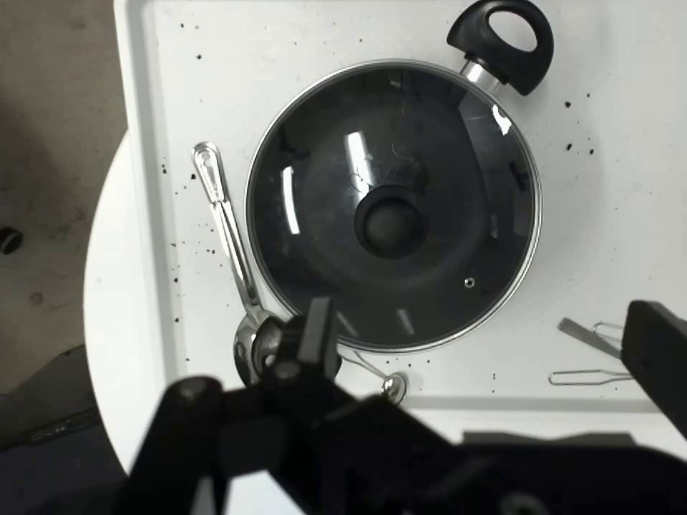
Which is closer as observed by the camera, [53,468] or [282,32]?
[282,32]

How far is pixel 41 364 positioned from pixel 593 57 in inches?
60.22

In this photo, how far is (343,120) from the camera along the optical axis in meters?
0.503

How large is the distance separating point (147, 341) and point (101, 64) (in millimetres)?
872

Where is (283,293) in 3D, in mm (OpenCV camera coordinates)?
(-56, 34, 494)

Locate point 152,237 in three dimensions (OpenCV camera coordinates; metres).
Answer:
(-0.202, -0.021, 0.575)

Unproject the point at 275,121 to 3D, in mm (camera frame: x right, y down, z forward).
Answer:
(-56, -113, 440)

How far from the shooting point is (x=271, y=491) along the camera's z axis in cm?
66.2

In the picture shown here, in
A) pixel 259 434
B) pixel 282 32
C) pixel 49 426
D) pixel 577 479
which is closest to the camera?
pixel 577 479

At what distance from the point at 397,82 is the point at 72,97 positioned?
42.39 inches

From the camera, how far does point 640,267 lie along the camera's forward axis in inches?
21.25

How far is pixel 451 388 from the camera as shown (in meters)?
0.600

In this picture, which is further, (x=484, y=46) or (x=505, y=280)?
(x=505, y=280)

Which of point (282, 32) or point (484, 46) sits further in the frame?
point (282, 32)

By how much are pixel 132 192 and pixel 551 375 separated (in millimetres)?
504

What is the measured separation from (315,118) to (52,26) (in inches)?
40.92

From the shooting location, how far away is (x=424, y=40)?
19.77 inches

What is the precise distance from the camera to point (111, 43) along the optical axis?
121.6 centimetres

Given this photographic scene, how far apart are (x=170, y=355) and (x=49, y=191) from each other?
0.944m

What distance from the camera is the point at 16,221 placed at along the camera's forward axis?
4.528 feet

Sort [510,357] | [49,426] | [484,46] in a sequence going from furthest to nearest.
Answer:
[49,426] > [510,357] > [484,46]

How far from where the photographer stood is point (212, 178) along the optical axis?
561 millimetres

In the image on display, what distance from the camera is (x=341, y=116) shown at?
1.637ft
